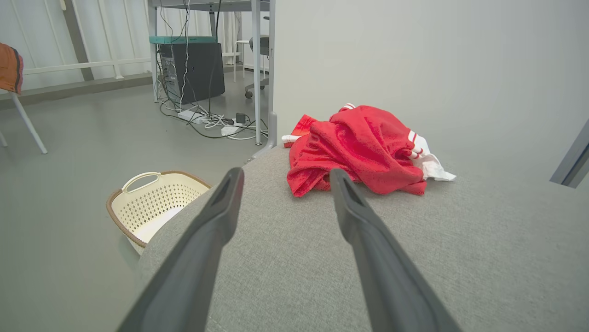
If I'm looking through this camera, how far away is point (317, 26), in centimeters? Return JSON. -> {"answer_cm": 81.2}
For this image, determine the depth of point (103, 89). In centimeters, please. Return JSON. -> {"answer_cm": 225.7}
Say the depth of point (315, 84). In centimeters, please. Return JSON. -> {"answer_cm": 90.4}
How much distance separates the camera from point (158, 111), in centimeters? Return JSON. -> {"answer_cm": 185.1}
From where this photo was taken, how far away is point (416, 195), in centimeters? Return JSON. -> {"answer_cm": 31.9}
